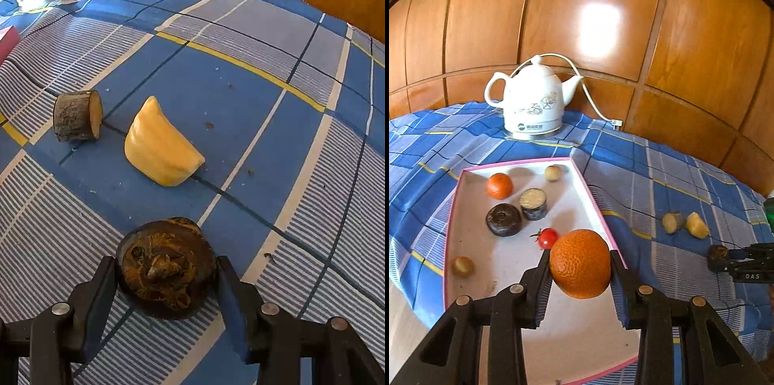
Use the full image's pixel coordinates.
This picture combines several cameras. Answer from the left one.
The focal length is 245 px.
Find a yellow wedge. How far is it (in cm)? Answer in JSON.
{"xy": [160, 147], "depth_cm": 12.5}
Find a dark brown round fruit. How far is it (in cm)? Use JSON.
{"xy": [166, 267], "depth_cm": 9.8}
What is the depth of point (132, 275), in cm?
10.4
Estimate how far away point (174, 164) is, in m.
0.126
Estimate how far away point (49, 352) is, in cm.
5.4
